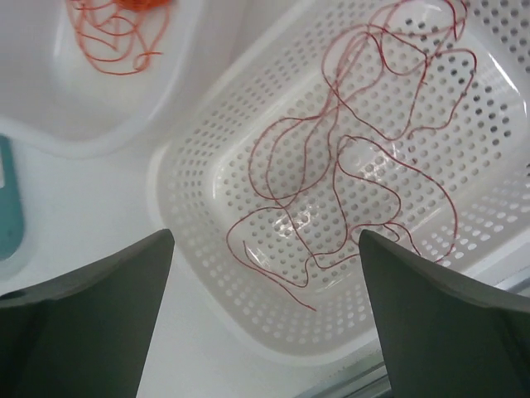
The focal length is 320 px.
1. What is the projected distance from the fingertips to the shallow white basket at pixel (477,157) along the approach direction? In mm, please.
approximately 143 mm
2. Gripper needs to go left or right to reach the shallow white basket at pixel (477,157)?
right
